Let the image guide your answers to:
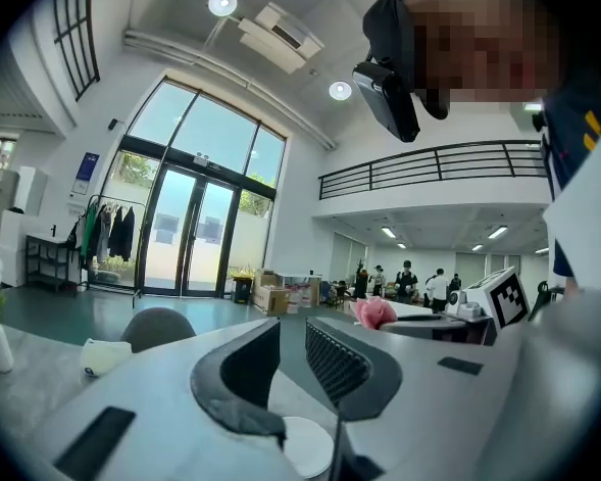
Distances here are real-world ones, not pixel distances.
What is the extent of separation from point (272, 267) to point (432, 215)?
4.241 metres

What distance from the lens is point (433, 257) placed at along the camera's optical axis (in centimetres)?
513.5

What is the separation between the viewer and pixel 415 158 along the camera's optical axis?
2.842 meters

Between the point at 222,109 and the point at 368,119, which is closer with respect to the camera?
the point at 222,109

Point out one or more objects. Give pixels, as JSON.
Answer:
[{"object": "cloth", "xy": [374, 311]}, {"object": "plate", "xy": [304, 447]}]

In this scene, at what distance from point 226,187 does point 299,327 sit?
10.664ft

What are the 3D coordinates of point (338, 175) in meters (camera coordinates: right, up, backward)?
(1.145, 1.974, -4.415)

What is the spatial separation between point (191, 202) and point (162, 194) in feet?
1.908

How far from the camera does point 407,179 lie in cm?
296.8

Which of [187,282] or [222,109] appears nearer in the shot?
[187,282]

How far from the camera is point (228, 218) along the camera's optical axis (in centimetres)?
318.6

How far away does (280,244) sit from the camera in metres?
3.754

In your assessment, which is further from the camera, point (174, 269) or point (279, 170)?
point (279, 170)

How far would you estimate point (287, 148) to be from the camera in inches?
160.02

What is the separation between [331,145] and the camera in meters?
4.641

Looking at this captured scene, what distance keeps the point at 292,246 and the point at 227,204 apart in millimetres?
1906

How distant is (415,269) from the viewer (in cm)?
550.1

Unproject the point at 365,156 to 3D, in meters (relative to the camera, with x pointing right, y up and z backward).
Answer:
(1.795, 2.294, -3.785)
